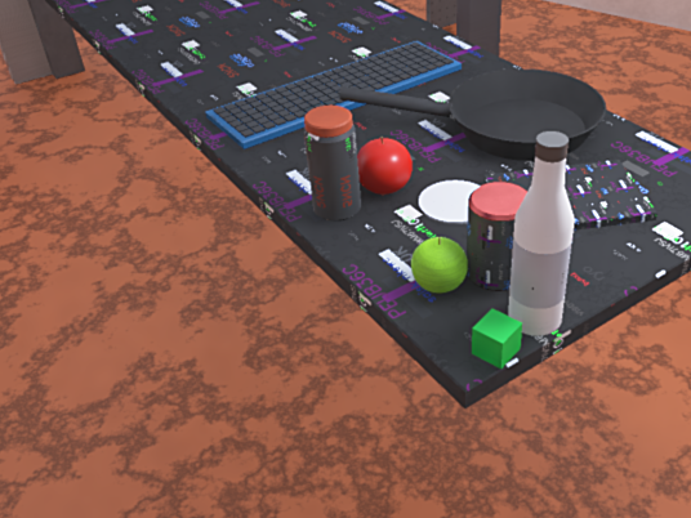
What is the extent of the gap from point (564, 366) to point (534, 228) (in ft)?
4.054

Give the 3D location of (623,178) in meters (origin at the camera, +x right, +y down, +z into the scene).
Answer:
(0.385, -0.112, 1.049)

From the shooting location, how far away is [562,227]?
75.7 cm

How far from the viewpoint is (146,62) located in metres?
1.482

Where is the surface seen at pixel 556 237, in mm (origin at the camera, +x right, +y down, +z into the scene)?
(210, -21, 759)

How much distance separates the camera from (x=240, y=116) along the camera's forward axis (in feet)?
4.114

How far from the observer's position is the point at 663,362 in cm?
188.4

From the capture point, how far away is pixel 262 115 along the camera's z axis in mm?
1252

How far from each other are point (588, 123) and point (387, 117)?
1.045 feet

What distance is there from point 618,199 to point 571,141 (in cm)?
12.6

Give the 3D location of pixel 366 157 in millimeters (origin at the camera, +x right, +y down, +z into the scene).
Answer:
(29, -136, 1042)

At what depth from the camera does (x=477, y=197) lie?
0.867 m

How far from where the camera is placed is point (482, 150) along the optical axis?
3.776ft

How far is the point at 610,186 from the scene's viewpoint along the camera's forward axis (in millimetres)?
1036

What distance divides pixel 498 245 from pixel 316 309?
1.319 meters

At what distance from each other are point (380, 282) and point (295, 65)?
25.31 inches

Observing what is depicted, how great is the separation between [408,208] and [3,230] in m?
1.906

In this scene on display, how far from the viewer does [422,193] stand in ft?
3.507
